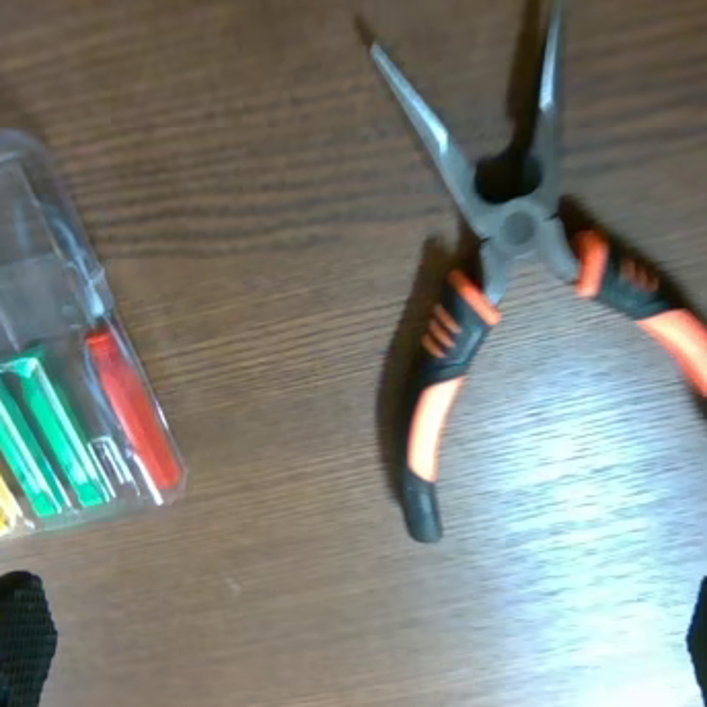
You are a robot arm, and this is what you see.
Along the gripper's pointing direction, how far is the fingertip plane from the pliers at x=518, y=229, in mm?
110 millimetres
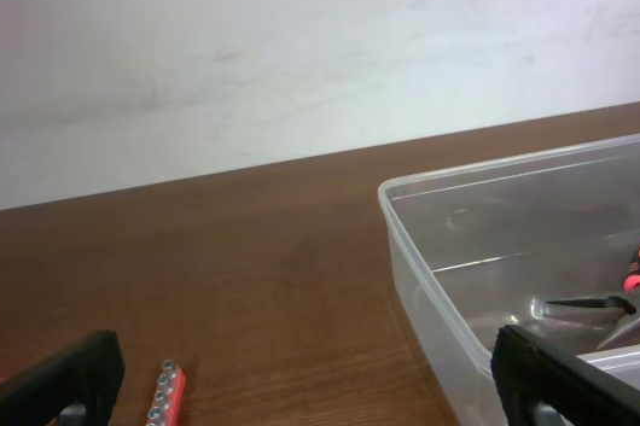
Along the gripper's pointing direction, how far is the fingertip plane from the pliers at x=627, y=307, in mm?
151 millimetres
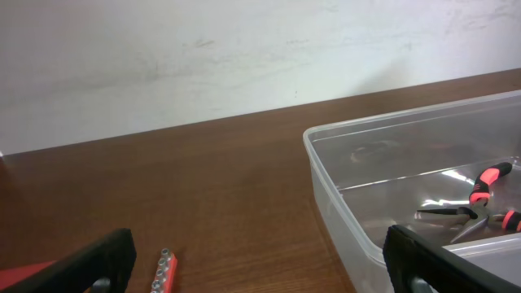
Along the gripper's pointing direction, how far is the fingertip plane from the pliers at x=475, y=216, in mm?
149 millimetres
